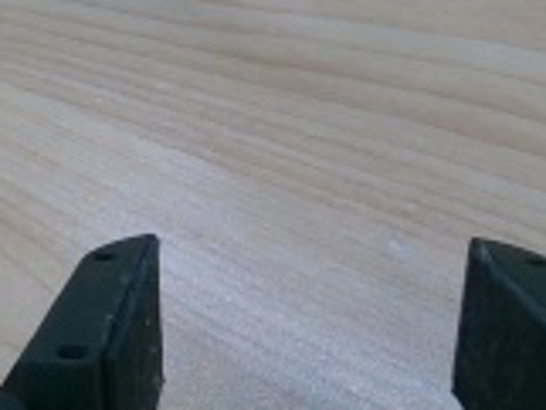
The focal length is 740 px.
So how far away from us is the surface at (357, 265) in this picture, in inches?

5.4 inches

More than 8 inches between the camera and the surface at (391, 110)? (Y/N)

N

Between the surface at (293, 15) and the surface at (32, 191), which is further from where the shot was taken?

the surface at (293, 15)

